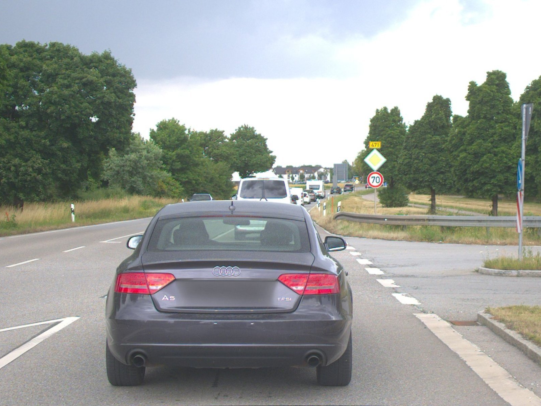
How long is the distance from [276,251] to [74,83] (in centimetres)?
5901

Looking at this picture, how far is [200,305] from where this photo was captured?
781 centimetres

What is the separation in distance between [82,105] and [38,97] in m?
2.83

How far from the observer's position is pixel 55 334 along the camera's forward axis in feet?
39.3

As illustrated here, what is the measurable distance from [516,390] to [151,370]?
283 centimetres

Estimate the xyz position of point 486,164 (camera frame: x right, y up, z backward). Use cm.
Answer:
(1462, 258, -7813)

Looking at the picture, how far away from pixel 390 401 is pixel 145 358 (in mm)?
1805

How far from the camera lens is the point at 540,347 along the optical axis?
10434mm

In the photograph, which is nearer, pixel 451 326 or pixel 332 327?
pixel 332 327

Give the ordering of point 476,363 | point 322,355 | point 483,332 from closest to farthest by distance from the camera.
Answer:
1. point 322,355
2. point 476,363
3. point 483,332

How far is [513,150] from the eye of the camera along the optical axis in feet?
255

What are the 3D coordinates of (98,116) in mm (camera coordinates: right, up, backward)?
(-9782, 4870, -66230)

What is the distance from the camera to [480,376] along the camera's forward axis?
30.6 ft

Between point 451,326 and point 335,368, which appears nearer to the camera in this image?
point 335,368

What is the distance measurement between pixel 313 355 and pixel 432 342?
13.5ft

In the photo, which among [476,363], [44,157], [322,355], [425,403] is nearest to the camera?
[322,355]

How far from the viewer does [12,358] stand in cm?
1028

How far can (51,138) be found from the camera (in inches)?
2574

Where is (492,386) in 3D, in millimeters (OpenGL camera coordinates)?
(1694, -1387, -8810)

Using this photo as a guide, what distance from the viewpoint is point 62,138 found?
66.2 meters

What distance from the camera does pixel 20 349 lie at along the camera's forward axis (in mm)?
10860

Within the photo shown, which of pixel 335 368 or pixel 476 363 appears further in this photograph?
pixel 476 363

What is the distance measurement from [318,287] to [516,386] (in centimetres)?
207
